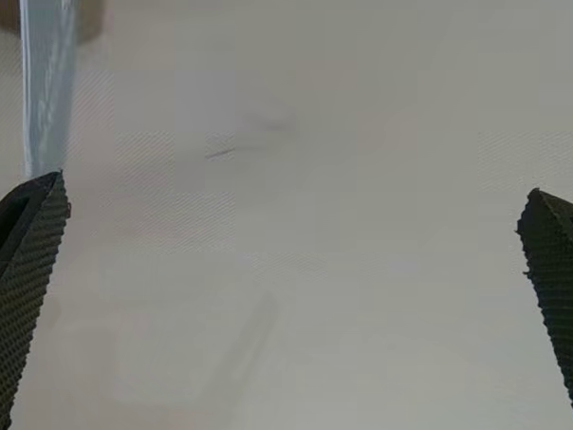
**Is the point at 270,58 further away from the camera than the point at 3,166?**
No

**I need to know which of the point at 337,382 and the point at 449,176 is farther from the camera.**
Checking the point at 337,382 against the point at 449,176, the farther from the camera turns out to be the point at 337,382.

**What distance is the point at 501,422 from the camera at?**
The point at 501,422 sits 294 mm from the camera.

**what depth is the point at 518,31 at**
The point at 518,31 is at a depth of 195 mm.

**Can you tell how far the point at 217,371 is from the camera?**
The z-distance from the camera to the point at 217,371 is 328 mm.

**Please determine how far apart the point at 501,422 and the point at 3,166 are.**
The point at 3,166 lies at a distance from the point at 501,422 of about 253 mm.

